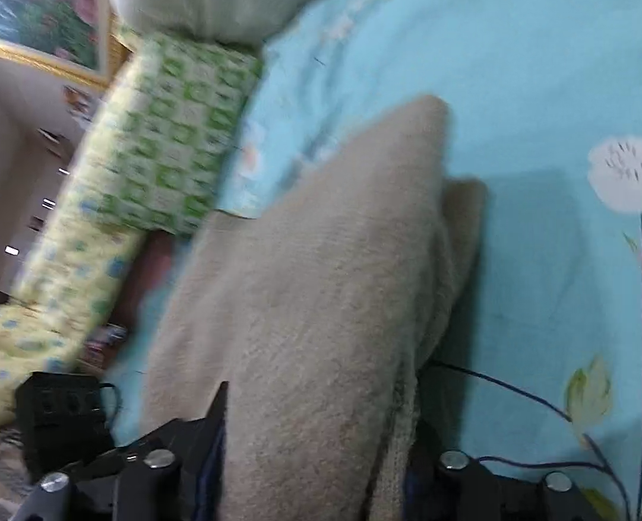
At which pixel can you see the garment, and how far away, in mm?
[326, 309], 97 mm

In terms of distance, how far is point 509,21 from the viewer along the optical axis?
0.15m

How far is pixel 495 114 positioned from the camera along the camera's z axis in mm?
148

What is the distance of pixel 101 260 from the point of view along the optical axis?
0.54 m

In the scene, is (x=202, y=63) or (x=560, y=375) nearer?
(x=560, y=375)

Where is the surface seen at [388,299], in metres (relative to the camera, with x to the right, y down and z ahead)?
(0.017, 0.010, 0.092)

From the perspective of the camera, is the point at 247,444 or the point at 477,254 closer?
the point at 247,444

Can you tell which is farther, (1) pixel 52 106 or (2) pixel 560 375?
(1) pixel 52 106

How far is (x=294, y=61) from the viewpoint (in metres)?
0.40

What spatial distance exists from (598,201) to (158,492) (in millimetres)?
150

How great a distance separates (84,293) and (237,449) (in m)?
0.59

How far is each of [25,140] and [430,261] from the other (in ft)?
10.36

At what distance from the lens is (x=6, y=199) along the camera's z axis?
206.5cm

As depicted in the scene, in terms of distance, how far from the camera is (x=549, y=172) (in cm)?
11.8

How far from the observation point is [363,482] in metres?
0.07

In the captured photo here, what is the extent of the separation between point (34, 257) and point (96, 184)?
230 mm

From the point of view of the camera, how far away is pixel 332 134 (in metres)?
0.30

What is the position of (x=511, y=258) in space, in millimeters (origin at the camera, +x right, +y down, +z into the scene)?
(70, -2, 122)
